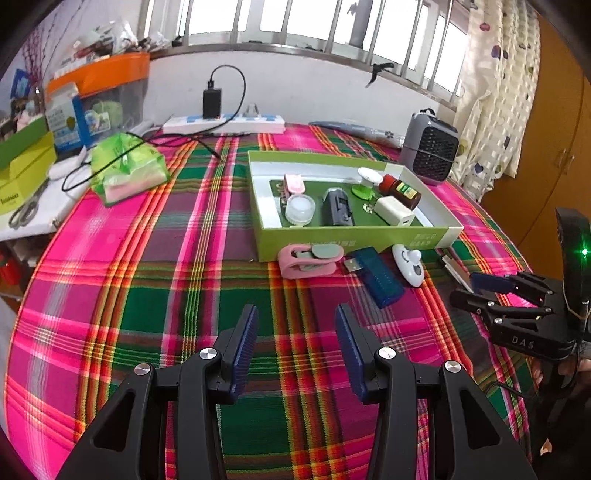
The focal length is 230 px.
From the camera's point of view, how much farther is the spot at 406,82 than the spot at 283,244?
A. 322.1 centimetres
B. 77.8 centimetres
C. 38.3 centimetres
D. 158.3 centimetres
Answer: C. 38.3 centimetres
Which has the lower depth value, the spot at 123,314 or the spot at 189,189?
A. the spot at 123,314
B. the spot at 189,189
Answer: A. the spot at 123,314
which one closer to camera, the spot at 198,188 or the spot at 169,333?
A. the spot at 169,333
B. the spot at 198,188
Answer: A. the spot at 169,333
